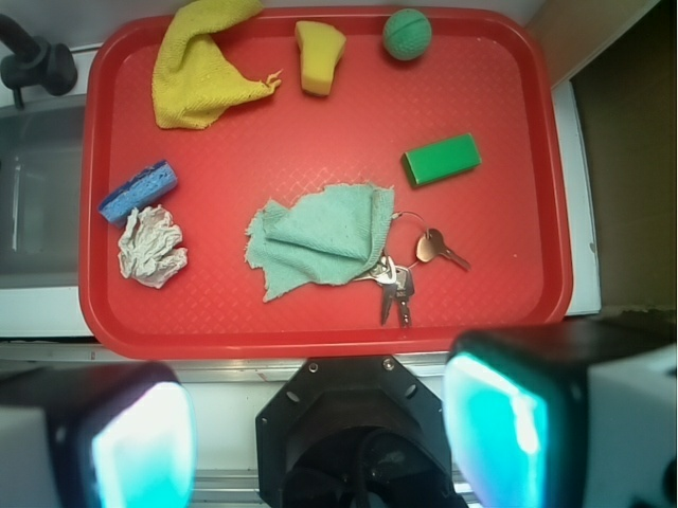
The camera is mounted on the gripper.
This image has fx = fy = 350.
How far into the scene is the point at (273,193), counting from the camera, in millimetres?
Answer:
289 mm
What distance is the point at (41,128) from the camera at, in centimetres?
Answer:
29.7 cm
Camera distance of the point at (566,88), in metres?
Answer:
0.304 m
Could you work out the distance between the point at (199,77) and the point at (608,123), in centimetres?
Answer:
33.8 cm
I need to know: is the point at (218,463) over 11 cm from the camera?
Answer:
Yes
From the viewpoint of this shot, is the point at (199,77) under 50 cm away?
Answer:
Yes
